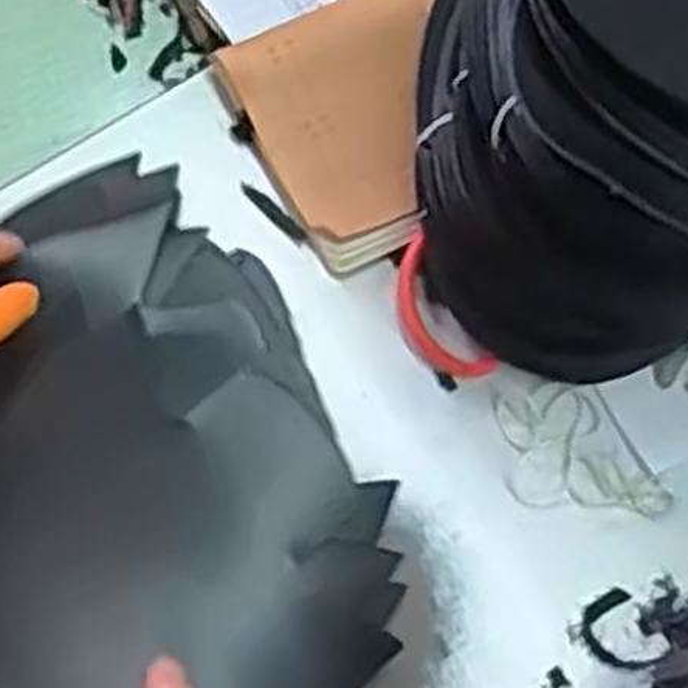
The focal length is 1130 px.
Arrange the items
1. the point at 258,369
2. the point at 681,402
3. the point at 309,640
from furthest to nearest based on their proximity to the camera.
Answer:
the point at 681,402 → the point at 258,369 → the point at 309,640

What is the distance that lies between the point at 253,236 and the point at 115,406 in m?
0.126

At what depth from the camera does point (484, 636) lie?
21.81 inches

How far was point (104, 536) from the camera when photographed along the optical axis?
0.503 meters

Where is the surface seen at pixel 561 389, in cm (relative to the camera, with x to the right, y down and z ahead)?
(11.0, 2.3, 59.1)

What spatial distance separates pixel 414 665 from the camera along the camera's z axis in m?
0.543

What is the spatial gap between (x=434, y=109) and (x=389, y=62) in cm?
9.3

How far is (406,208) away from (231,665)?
0.254 metres

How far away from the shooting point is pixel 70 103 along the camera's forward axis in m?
0.613

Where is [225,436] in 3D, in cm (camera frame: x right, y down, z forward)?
(-5.5, 4.2, 51.9)

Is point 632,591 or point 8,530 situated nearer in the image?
point 8,530

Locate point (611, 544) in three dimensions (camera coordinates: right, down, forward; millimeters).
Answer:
(130, 98, 575)

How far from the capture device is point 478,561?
566 millimetres

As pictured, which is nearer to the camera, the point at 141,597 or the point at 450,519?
the point at 141,597

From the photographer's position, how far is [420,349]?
0.591 m

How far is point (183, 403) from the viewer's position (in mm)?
524

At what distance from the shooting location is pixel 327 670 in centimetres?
48.2

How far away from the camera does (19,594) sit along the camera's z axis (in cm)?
49.4

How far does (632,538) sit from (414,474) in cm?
11.1

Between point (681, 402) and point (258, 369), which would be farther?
point (681, 402)

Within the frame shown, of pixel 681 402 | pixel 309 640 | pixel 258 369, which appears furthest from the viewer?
pixel 681 402

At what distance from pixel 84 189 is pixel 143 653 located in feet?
0.805

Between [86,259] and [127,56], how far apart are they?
13.7cm
